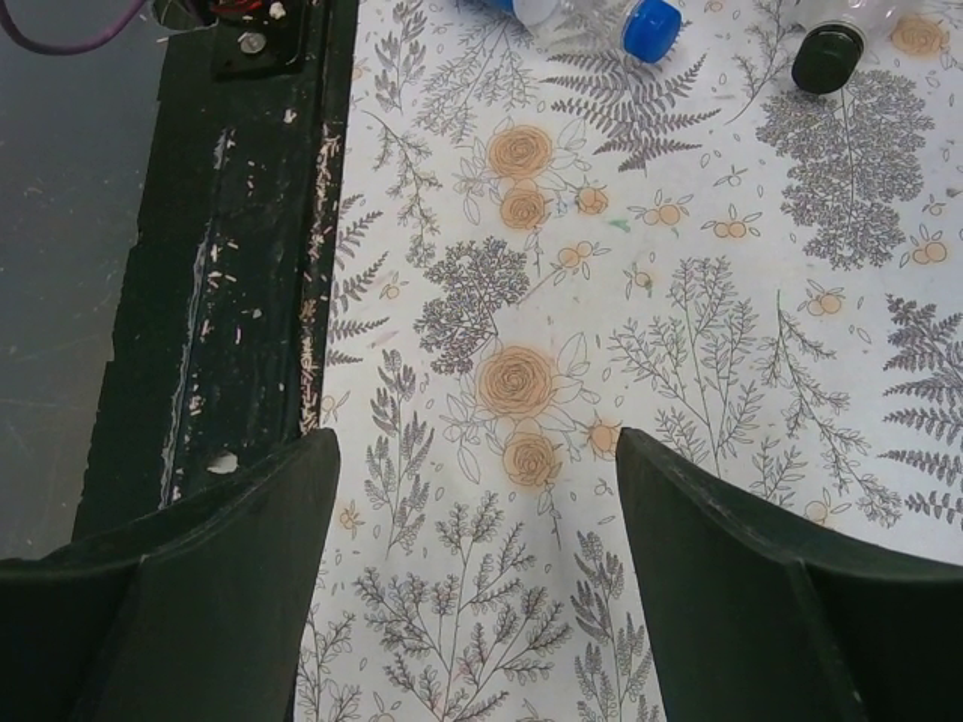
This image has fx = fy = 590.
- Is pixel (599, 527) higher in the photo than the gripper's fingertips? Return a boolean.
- False.
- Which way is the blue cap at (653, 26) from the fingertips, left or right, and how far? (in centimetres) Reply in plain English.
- Compared with the fingertips, the blue cap at (653, 26) sits off to the side by 9.4 centimetres right.
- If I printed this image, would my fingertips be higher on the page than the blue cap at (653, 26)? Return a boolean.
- False.
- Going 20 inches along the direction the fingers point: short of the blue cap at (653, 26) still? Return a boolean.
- false
